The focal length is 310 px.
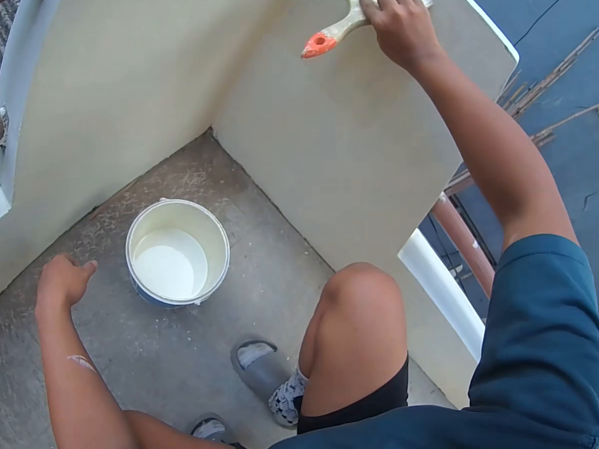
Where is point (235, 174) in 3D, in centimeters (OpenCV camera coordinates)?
(-17.3, -13.5, 81.7)

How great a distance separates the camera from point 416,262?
700mm

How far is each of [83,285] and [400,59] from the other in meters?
0.496

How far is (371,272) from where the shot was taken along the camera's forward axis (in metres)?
0.418

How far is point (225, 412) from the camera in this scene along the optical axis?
589 mm

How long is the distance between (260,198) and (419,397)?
848 millimetres

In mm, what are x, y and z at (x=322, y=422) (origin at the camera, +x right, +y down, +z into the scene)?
(38, 309, 406)

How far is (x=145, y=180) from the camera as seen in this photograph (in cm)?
68.2

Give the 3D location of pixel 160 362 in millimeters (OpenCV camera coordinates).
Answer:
(-299, 301, 568)

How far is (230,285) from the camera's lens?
2.319 feet

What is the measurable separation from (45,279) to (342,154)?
0.552m

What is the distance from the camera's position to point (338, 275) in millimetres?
448

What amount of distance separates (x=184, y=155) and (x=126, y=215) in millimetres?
227

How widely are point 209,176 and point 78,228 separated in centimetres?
36.2

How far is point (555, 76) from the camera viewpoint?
145.9cm

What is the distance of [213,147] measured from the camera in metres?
0.811

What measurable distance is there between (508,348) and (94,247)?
72.4 centimetres

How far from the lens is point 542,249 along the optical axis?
0.625 ft
